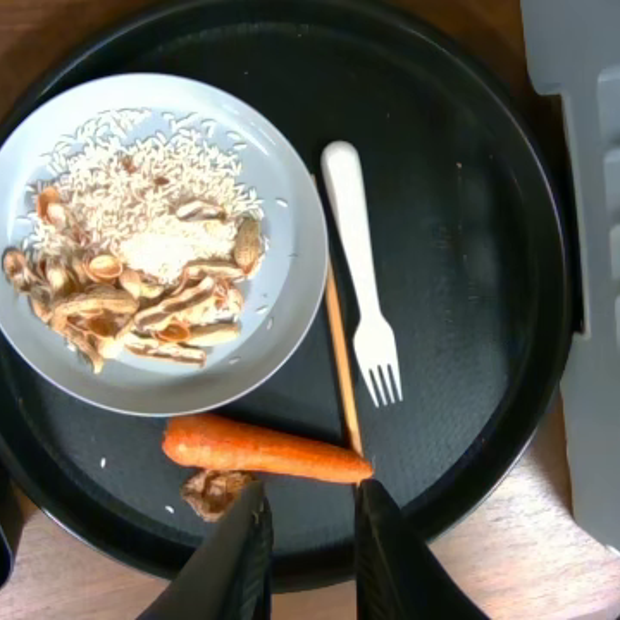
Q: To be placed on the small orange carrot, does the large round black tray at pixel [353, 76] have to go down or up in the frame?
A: Down
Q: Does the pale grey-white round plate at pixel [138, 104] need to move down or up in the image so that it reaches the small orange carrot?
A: Down
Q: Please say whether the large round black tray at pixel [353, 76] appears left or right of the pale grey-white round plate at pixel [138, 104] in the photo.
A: Right
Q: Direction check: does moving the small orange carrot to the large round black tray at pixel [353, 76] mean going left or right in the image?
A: Right
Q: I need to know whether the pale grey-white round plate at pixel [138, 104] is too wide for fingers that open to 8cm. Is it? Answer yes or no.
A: Yes
